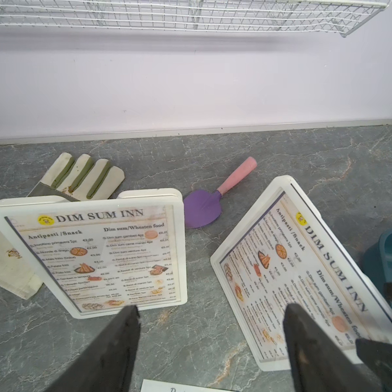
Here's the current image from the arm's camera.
How much more forward travel do the fingers need to be level with the pink handle at [238, 175]? Roughly is fine. Answer: roughly 37 cm
How far must the arm move sideways so the gripper is aligned with the pink handle at [238, 175]? Roughly is fine. Answer: right: 7 cm
